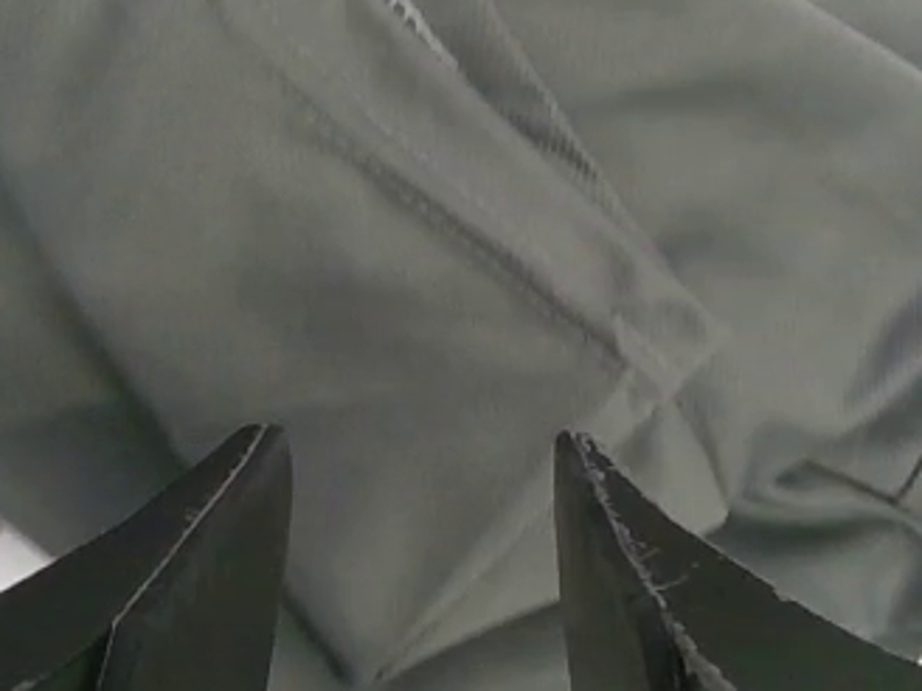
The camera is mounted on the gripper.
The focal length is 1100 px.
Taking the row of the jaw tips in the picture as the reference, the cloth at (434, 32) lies above it.
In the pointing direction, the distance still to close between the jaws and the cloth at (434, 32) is 0.067 meters.
